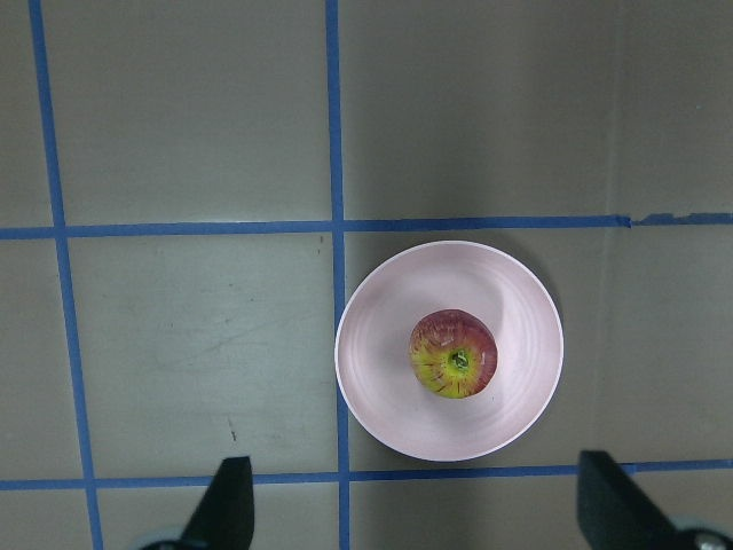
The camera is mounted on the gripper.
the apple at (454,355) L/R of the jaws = right
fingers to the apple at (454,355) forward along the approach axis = 25.2 cm
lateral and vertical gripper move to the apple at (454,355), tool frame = 5.3 cm to the right / 3.1 cm down
